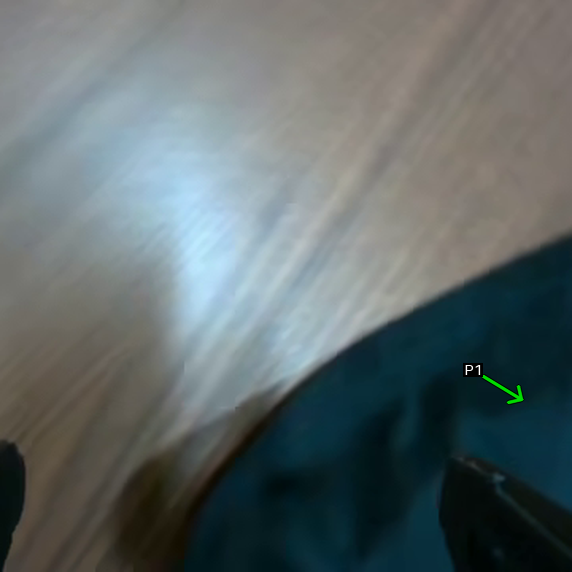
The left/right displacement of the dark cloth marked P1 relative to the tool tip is 0.127 m right.
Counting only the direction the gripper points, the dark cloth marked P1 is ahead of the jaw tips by 0.111 m.
